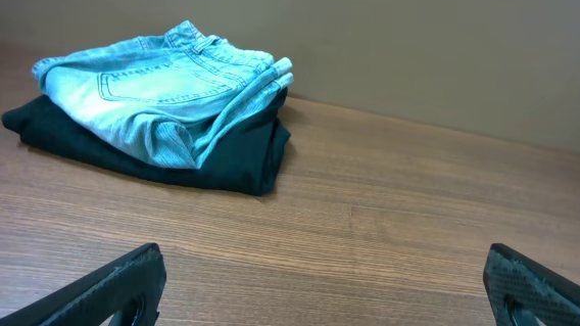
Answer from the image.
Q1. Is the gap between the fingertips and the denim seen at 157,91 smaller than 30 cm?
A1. No.

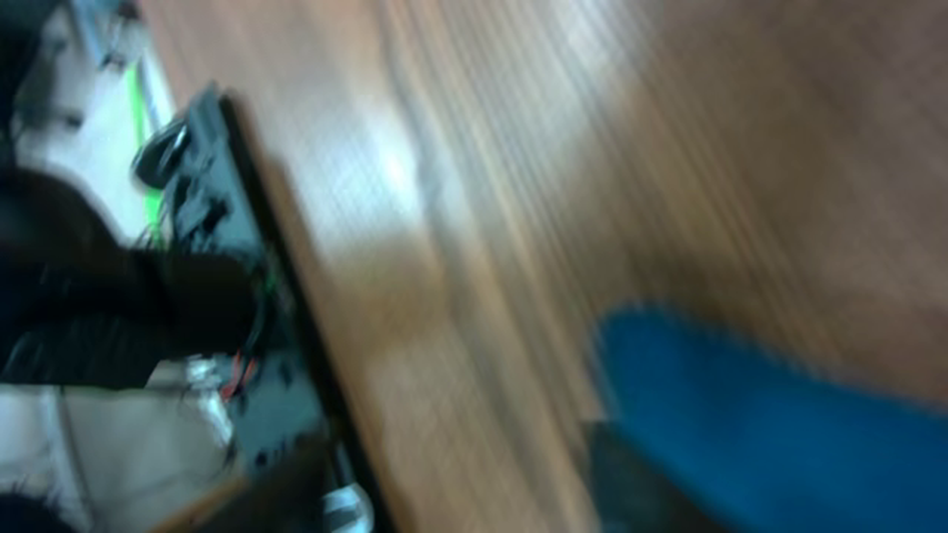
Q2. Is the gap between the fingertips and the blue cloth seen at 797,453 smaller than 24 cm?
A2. Yes.

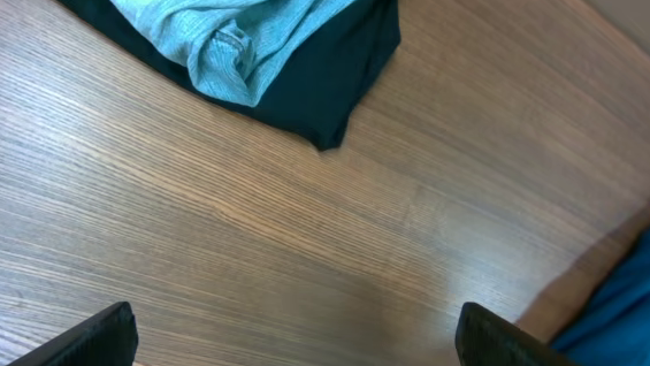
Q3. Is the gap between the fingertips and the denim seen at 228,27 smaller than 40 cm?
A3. Yes.

